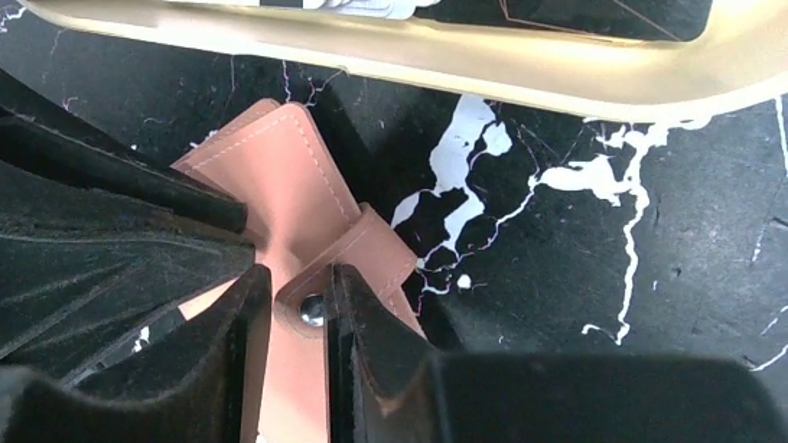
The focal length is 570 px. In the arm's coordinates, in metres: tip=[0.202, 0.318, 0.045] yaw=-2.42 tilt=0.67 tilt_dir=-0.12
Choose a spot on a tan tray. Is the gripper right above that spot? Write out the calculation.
Tan tray: at (728, 69)
Going straight down, the gripper lands at: (307, 262)
Error right in the image ~ 0.083 m
Error up in the image ~ 0.059 m
Image right, in the arm's axes = (cos(yaw), sin(yaw)) = (cos(-2.42), sin(-2.42)) = (-0.751, -0.661)
Image up, in the arm's axes = (-sin(yaw), cos(yaw)) = (0.661, -0.751)
Move = error right * image right + error up * image up = 0.083 * (-0.751, -0.661) + 0.059 * (0.661, -0.751) = (-0.023, -0.099) m
Goal = tip + move = (0.202, 0.318) + (-0.023, -0.099) = (0.179, 0.219) m
Length of the move = sqrt((-0.023)**2 + (-0.099)**2) = 0.102 m
Lined up (within 0.02 m)? 0.102 >= 0.02, so no
